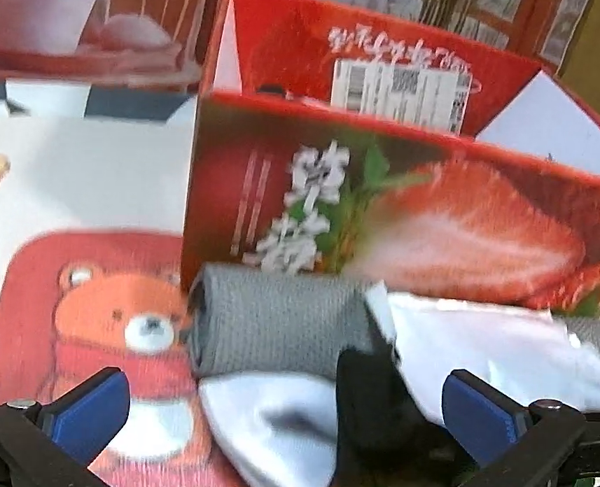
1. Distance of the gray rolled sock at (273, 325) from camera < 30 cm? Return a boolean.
true
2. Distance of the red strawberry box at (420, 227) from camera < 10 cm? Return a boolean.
false
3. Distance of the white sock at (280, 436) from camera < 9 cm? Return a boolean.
false
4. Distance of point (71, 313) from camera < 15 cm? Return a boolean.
false
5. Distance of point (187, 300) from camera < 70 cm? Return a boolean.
true
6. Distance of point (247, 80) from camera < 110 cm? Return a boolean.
true
